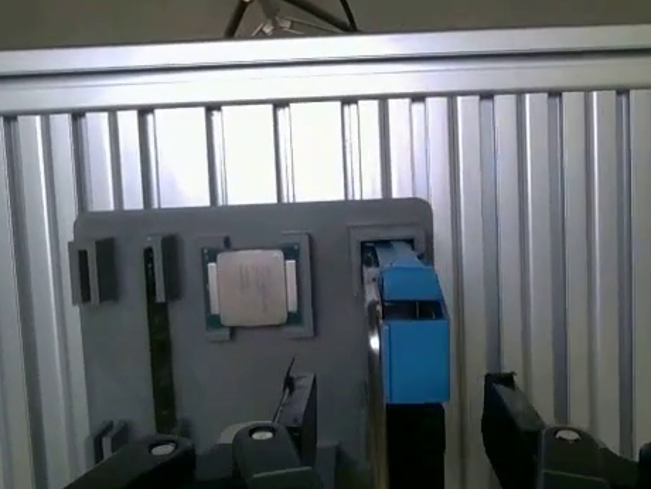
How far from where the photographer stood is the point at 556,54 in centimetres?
31.3

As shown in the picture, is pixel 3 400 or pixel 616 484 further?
pixel 3 400

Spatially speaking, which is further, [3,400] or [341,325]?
[3,400]

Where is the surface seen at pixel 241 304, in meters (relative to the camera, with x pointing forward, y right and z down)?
(0.310, -0.046, 0.032)

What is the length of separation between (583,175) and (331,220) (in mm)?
149

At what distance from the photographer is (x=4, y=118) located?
13.03 inches

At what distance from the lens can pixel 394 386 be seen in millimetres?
174

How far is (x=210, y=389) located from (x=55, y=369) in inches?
3.69

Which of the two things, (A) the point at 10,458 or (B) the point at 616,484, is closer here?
(B) the point at 616,484

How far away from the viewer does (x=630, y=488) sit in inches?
4.17

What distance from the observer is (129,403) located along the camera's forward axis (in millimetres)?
332

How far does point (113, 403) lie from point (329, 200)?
0.560 feet

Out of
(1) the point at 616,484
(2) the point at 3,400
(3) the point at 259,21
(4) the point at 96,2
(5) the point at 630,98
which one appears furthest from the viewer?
(4) the point at 96,2

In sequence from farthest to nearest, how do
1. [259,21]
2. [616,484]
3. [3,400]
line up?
1. [259,21]
2. [3,400]
3. [616,484]

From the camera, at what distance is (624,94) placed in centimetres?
31.6

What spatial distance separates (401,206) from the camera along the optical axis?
317 mm

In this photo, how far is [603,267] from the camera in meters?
0.321

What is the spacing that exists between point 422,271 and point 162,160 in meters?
0.193

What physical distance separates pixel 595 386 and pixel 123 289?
280 millimetres

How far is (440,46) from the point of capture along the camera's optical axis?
0.313 m

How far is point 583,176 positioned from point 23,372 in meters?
0.349

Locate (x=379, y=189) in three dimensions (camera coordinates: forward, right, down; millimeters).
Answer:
(322, 32, -32)

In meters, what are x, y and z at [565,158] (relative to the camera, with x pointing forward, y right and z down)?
(0.318, 0.140, -0.050)
